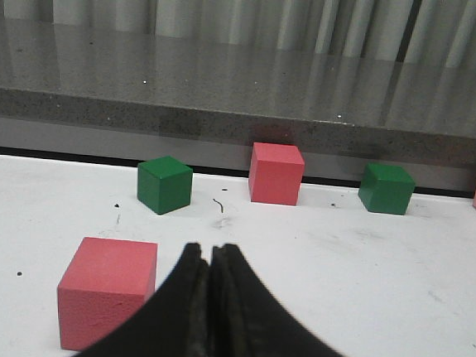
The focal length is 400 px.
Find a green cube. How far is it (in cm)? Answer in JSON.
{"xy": [386, 188], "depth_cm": 51.7}
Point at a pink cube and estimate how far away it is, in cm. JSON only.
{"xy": [108, 291], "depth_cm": 27.3}
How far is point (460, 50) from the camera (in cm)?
113.1
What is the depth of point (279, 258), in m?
0.42
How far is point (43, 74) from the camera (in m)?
0.62
